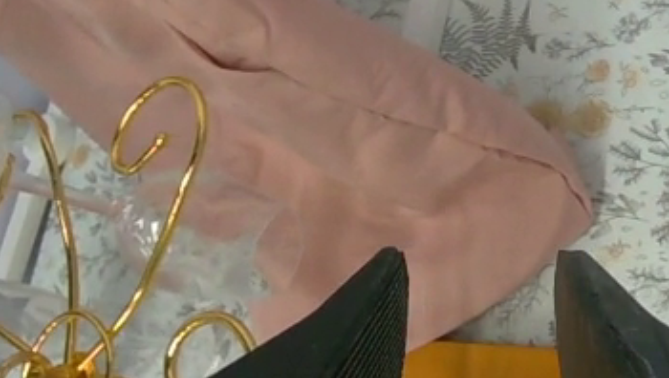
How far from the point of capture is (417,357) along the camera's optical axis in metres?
0.59

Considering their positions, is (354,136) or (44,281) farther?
(44,281)

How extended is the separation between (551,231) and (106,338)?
12.12 inches

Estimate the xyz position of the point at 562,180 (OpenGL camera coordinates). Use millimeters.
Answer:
(147, 5, -515)

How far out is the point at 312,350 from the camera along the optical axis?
0.317ft

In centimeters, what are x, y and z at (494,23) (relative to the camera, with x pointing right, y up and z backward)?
(13.1, 13.5, -66.2)

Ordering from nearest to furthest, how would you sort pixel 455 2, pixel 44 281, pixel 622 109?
pixel 622 109
pixel 455 2
pixel 44 281

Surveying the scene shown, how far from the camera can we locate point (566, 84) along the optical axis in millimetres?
601

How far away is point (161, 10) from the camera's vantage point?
384mm

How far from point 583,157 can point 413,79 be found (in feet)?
0.65

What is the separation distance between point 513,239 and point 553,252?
0.03 meters

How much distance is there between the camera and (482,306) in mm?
567

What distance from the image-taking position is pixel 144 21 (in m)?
0.41

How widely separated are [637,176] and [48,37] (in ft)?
1.51

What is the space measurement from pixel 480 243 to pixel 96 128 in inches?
14.43

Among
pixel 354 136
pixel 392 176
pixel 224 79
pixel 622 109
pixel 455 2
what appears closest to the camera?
pixel 224 79

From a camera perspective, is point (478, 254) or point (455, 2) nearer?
point (478, 254)

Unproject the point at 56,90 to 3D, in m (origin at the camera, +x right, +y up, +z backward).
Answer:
(-0.225, 0.083, -0.733)

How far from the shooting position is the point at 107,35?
17.19 inches

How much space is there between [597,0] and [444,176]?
22.2 centimetres

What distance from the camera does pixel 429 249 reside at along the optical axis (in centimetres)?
59.5

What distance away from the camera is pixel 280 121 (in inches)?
16.90
